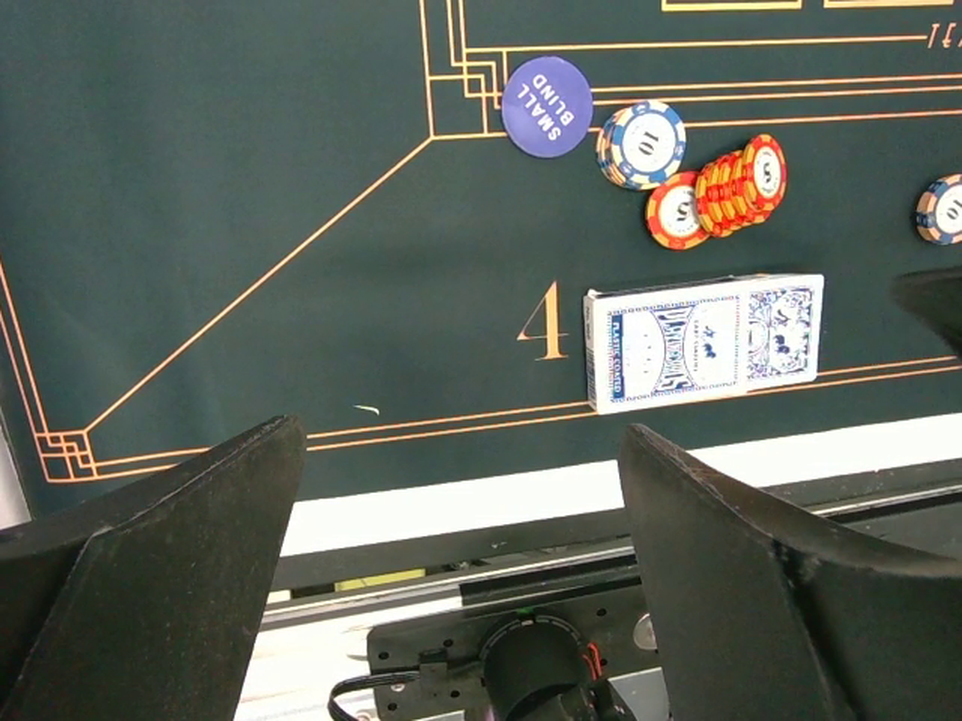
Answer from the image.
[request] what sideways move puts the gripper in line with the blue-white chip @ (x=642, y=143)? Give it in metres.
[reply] 0.085 metres right
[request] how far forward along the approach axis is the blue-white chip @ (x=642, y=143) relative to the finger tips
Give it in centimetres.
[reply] 19.7 centimetres
